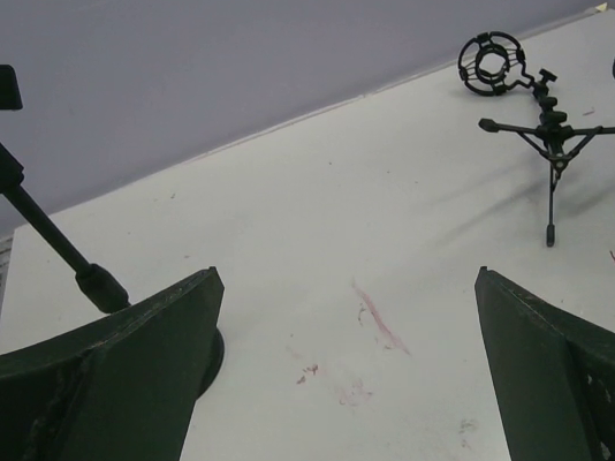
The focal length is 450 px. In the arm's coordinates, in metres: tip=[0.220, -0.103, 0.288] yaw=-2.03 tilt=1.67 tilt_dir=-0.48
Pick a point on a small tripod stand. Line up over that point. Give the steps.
Small tripod stand: at (552, 133)
Where the gripper would land: below the image
Offset right in the image ~ 0.189 m
Offset up in the image ~ 0.337 m
Image right, in the arm's axes = (cos(yaw), sin(yaw)) = (cos(-2.03), sin(-2.03)) = (-0.443, -0.896)
Image up, in the arm's axes = (-sin(yaw), cos(yaw)) = (0.896, -0.443)
Move = offset right * image right + offset up * image up = 0.189 * (-0.443, -0.896) + 0.337 * (0.896, -0.443) = (0.218, -0.319) m
Target = tip + move = (0.220, -0.103) + (0.218, -0.319) = (0.438, -0.422) m
Distance to move = sqrt(0.218**2 + (-0.319)**2) = 0.386 m
Already lined up (within 0.02 m)? 0.386 >= 0.02, so no
